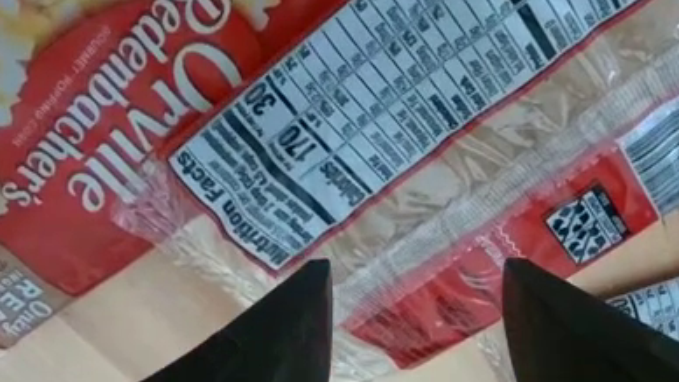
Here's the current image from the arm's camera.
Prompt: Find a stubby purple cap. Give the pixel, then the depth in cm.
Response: There isn't a stubby purple cap in this view.

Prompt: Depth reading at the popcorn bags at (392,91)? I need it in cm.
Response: Its depth is about 12.4 cm.

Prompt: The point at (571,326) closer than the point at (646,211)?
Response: Yes.

